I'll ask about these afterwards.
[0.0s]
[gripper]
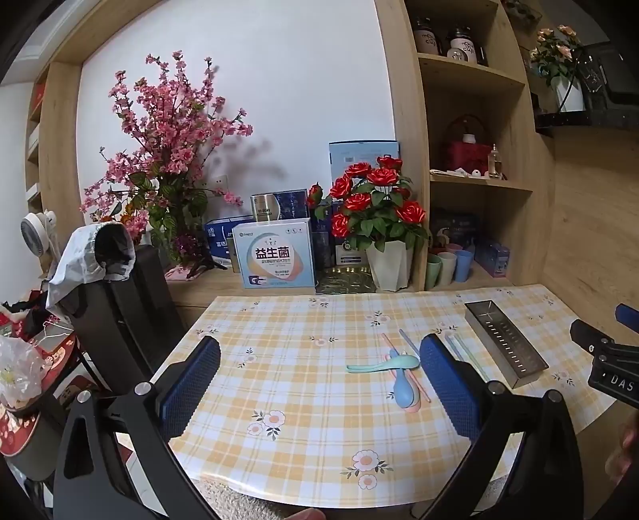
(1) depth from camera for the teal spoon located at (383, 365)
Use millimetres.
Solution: 449 mm
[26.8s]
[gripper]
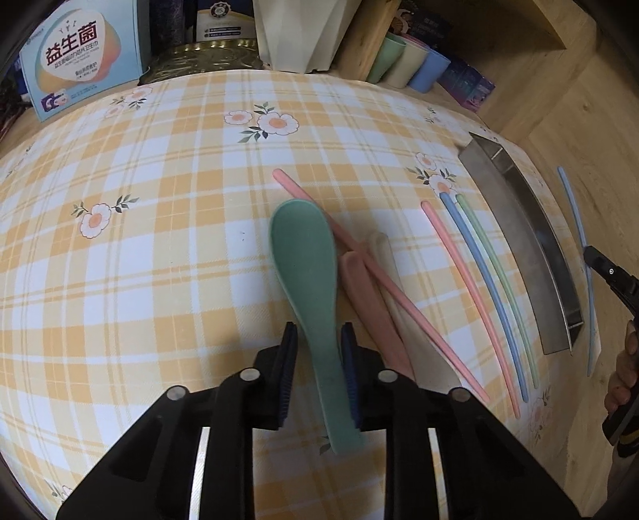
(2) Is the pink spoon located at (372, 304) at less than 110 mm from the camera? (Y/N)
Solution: N
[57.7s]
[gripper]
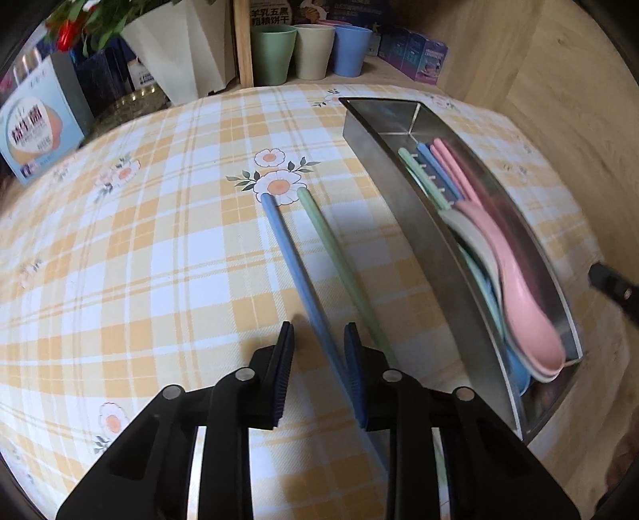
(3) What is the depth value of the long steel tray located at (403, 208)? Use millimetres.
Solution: 151 mm
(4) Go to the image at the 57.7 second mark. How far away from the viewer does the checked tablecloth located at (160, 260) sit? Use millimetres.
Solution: 143 mm
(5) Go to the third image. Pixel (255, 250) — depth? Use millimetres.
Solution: 151 mm
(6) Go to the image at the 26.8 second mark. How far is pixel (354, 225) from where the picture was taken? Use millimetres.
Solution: 169 mm
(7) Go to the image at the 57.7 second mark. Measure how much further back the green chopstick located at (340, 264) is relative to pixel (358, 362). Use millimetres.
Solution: 62 mm
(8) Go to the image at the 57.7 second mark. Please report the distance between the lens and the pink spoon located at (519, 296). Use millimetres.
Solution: 113 mm
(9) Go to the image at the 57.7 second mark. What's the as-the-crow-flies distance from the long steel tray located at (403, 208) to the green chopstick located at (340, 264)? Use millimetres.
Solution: 57 mm
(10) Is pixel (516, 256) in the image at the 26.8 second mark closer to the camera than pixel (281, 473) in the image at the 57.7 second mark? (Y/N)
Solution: N
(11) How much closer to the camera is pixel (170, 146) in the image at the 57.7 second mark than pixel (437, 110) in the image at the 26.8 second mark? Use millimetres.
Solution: 119 mm
